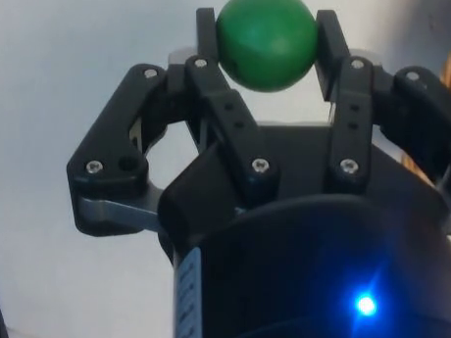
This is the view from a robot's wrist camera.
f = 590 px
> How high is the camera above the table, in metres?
0.342m
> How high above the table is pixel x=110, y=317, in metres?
0.000m
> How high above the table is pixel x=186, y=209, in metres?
0.246m
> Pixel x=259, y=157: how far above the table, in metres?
0.234m
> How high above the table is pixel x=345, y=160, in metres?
0.234m
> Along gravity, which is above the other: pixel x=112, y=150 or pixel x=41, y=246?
pixel x=112, y=150
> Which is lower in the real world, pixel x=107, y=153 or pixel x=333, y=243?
pixel x=107, y=153
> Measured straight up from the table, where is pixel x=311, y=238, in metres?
0.264m
